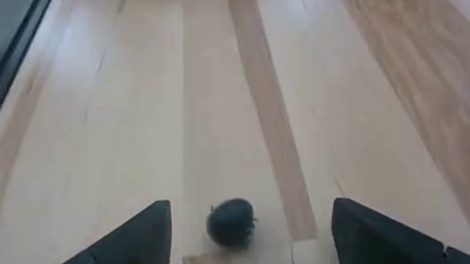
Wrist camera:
What's the horizontal offset of the dark ball from the tool tip in this view? The left/right displacement of the dark ball relative to the tool tip is 0.2 inches left.
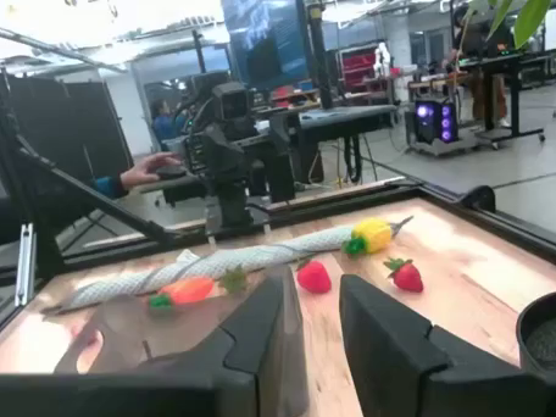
What's the horizontal offset of the red toy strawberry at pixel <404, 274> from the tool tip in this view? The left/right displacement of the red toy strawberry at pixel <404, 274> relative to the tool tip is 5.5 inches right.
